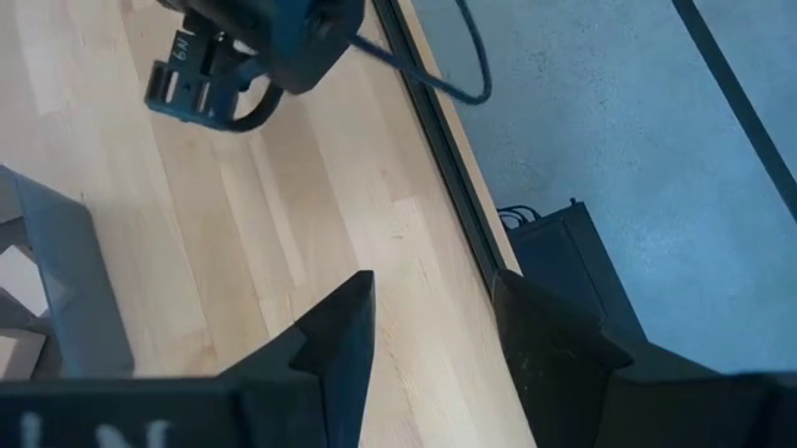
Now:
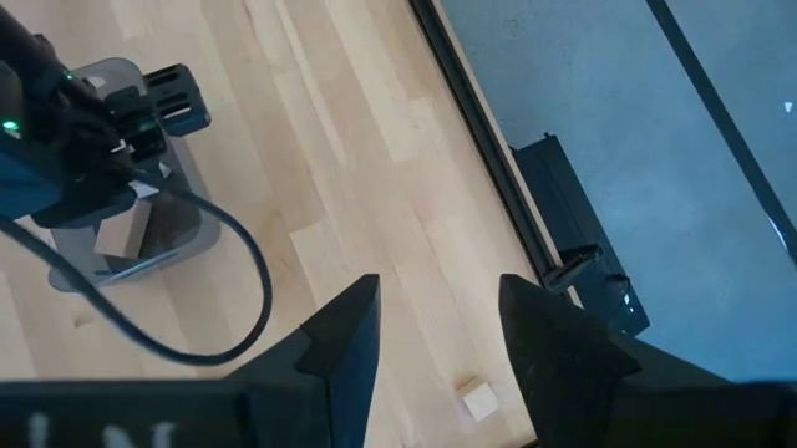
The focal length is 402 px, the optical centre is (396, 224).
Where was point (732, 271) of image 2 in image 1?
[787, 347]
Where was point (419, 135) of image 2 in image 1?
[401, 247]
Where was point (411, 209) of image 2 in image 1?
[384, 349]
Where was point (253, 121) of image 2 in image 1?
[189, 224]
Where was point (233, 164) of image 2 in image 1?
[159, 281]
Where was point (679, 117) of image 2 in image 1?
[726, 166]
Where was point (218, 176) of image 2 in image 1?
[139, 295]
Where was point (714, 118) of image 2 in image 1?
[767, 168]
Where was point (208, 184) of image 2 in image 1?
[125, 306]
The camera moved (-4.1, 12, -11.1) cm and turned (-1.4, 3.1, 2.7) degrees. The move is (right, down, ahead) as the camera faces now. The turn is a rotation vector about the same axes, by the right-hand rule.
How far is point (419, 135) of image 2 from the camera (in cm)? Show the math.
Same point in image 1: (401, 247)
Lens distortion: small
Corrected for the turn = (401, 247) rotated by (1.4, -3.1, -2.7) degrees = (380, 237)
Shift in y = 237 - 135 = 102 px
Pixels from centre = 237 - 224 = 13 px
Depth = (focal length * move down - pixels from centre * move ahead) / shift = (402 * 12 - 13 * (-11.1)) / 102 = (4824 - (-144.3)) / 102 = 4968.3 / 102 = 48.7 cm
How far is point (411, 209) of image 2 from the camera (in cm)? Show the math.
Same point in image 1: (384, 349)
Lens distortion: small
Corrected for the turn = (384, 349) rotated by (1.4, -3.1, -2.7) degrees = (368, 340)
Shift in y = 340 - 209 = 131 px
Pixels from centre = 340 - 224 = 116 px
Depth = (focal length * move down - pixels from centre * move ahead) / shift = (402 * 12 - 116 * (-11.1)) / 131 = (4824 - (-1287.6)) / 131 = 6111.6 / 131 = 46.7 cm
